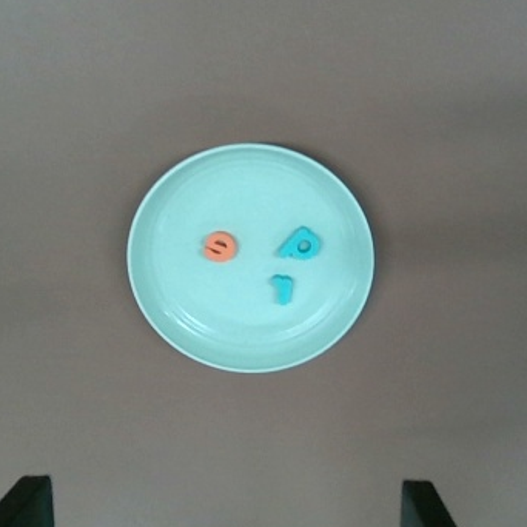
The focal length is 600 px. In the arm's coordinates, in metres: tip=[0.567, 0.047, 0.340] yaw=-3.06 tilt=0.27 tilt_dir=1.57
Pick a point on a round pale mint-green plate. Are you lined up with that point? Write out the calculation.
Round pale mint-green plate: pixel (181, 325)
Spot straight below the gripper: (262, 192)
Error right in the image ≈ -0.073 m
Error up in the image ≈ -0.117 m
Image right, in the arm's axes = (cos(yaw), sin(yaw)) = (cos(-3.06), sin(-3.06)) = (-0.997, -0.082)
Image up, in the arm's axes = (-sin(yaw), cos(yaw)) = (0.082, -0.997)
Move = error right × image right + error up × image up = -0.073 × (-0.997, -0.082) + (-0.117) × (0.082, -0.997) = (0.063, 0.123) m
Target = tip + move = (0.567, 0.047) + (0.063, 0.123) = (0.630, 0.170) m
Distance to move = √(0.063² + 0.123²) = 0.138 m
Lined up (within 0.02 m)? 0.138 ≥ 0.02, so no
